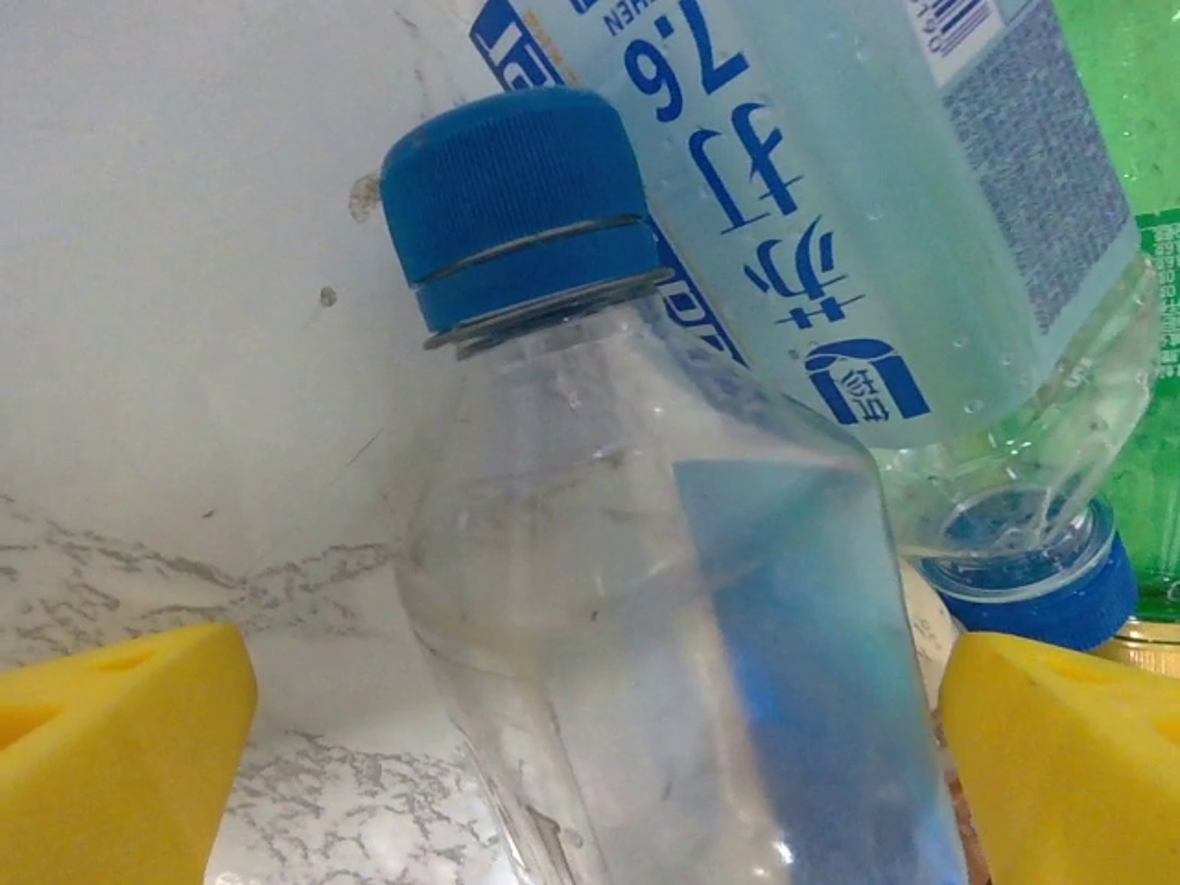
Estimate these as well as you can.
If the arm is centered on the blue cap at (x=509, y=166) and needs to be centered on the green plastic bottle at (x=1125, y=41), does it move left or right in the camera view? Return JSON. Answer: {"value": "right"}
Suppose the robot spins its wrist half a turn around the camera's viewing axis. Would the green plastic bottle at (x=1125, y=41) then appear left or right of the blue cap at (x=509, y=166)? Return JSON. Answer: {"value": "left"}
